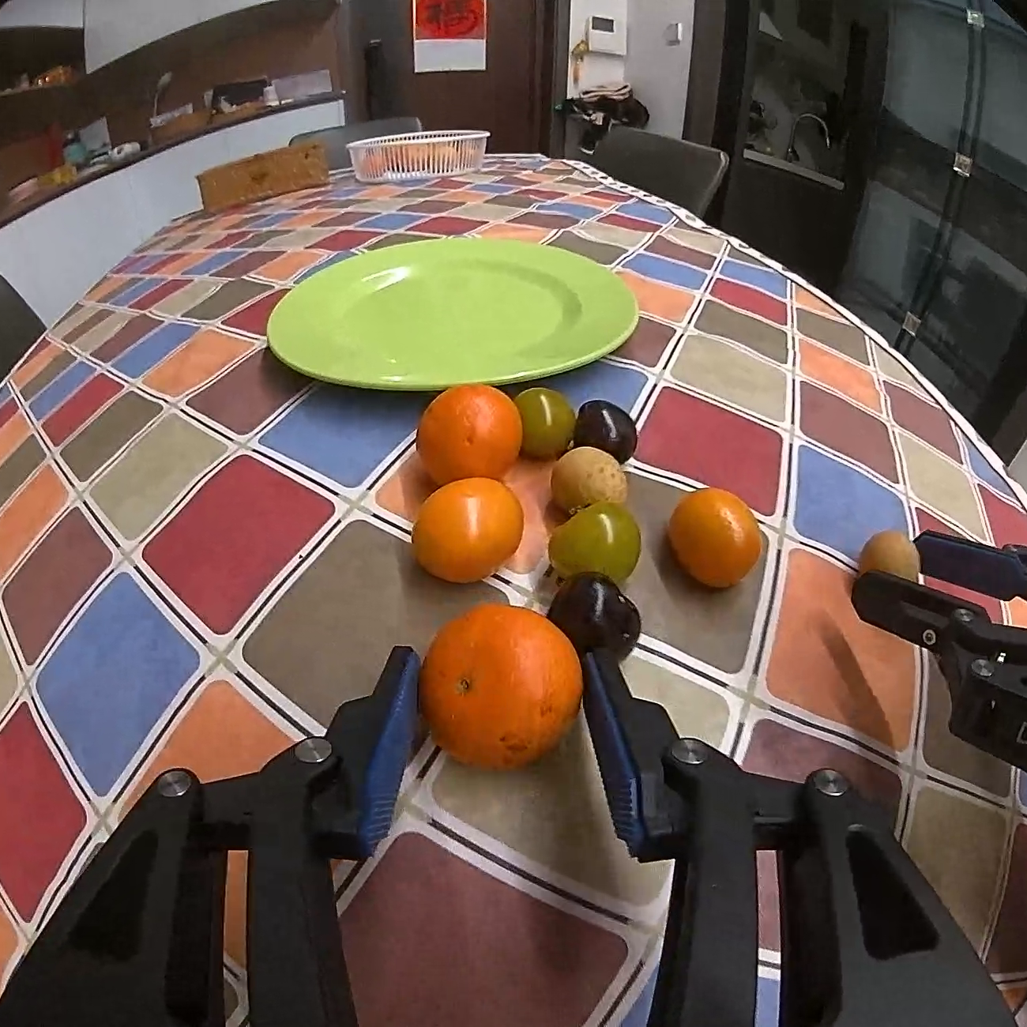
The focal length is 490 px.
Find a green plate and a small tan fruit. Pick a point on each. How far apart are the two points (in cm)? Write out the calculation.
Green plate: pixel (438, 311), depth ≈ 27.2 cm
Small tan fruit: pixel (587, 475), depth ≈ 15.9 cm
Difference across the image ≈ 13.5 cm
Depth difference = 27.2 - 15.9 = 11.3 cm
Distance = √(difference across the image² + depth difference²) = √(13.5² + 11.3²) = 17.6 cm
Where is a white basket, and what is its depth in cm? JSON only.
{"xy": [416, 155], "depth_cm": 61.7}
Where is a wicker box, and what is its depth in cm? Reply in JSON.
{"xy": [289, 169], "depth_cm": 64.1}
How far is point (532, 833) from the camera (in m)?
0.11
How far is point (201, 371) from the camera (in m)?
0.25
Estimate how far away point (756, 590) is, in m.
0.16
